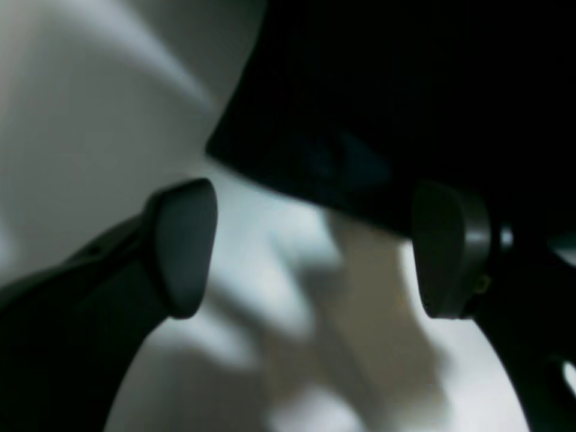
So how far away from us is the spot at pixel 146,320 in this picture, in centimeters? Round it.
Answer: 8 centimeters
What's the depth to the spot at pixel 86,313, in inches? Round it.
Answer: 3 inches
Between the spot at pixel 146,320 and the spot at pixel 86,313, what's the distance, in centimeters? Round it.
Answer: 2 centimeters
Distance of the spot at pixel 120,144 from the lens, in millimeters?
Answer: 131 millimeters
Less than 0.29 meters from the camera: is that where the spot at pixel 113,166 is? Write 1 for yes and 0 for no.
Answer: 1
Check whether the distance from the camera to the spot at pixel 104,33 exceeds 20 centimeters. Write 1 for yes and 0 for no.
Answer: 0
